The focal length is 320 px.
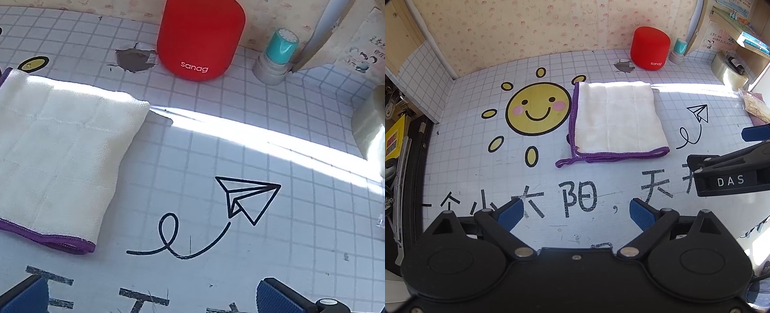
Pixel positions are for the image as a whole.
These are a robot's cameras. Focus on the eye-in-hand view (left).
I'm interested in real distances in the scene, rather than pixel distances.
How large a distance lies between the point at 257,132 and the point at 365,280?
17.9cm

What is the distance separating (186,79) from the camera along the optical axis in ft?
1.073

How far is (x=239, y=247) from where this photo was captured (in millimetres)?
250

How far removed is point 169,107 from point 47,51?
147 mm

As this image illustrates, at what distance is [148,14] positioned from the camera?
0.355 m

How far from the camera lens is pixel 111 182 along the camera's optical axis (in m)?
0.235

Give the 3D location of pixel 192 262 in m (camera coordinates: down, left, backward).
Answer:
(0.080, -0.001, -0.235)

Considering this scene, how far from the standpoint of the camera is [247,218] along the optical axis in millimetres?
264

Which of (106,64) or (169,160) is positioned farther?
(106,64)

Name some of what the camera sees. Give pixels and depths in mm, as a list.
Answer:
- small teal-capped stamp [277, 54]: 322 mm
- red cylindrical speaker [201, 32]: 272 mm

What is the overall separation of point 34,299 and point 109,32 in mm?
314

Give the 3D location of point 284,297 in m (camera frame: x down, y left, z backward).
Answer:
(0.048, -0.033, -0.102)

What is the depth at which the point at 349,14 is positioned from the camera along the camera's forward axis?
0.284 m

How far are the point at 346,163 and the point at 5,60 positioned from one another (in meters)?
0.378

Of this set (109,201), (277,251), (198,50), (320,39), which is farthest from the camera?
(320,39)

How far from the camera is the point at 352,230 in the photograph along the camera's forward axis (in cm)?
28.5

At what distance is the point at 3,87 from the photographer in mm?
247

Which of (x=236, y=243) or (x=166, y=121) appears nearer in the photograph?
(x=236, y=243)
